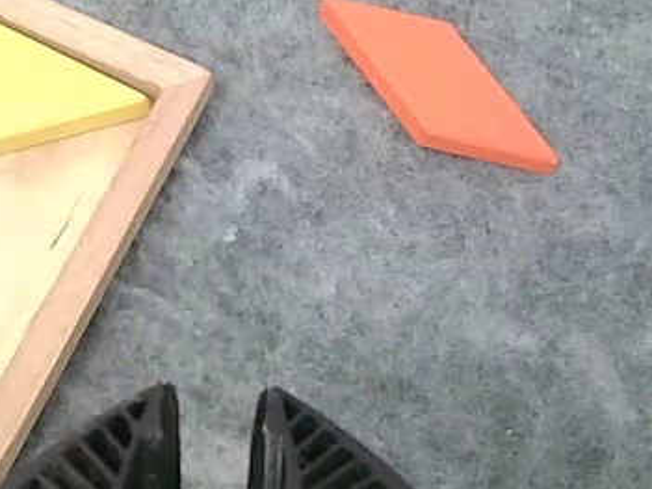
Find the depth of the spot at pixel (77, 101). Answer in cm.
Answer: ~20.8cm
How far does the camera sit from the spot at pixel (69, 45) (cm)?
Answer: ~21.4cm
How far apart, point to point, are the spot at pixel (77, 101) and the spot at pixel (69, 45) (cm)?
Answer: ~1.7cm
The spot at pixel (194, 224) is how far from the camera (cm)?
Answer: ~21.2cm
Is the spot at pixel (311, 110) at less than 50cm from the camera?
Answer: Yes
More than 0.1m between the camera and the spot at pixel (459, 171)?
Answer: Yes
